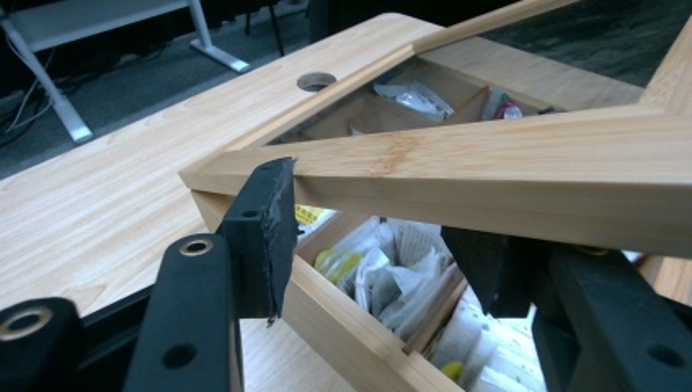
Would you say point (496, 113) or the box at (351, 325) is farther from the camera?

For point (496, 113) versus the box at (351, 325), the deeper object is point (496, 113).

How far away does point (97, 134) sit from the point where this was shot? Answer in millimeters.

Seen from the camera, point (97, 134) lies at a depth of 1457 millimeters.

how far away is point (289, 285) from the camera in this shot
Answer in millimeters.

Point (289, 285) has a depth from the camera of 173 millimeters.

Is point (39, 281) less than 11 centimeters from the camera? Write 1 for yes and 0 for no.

0

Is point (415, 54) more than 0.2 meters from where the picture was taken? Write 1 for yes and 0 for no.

1

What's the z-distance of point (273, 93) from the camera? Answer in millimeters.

The z-distance from the camera to point (273, 93) is 424 millimeters.

